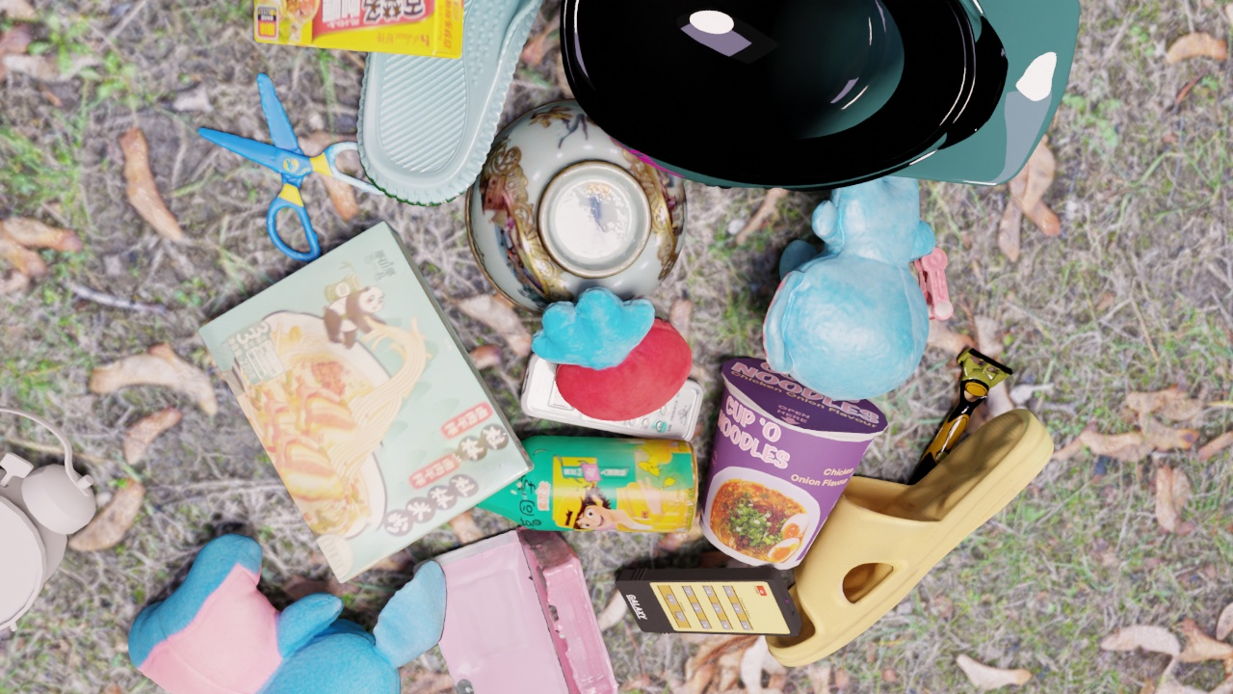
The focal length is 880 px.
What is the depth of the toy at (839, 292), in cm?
62.0
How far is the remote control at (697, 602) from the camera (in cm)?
65.8
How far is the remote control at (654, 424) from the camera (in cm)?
65.6
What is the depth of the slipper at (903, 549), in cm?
66.8
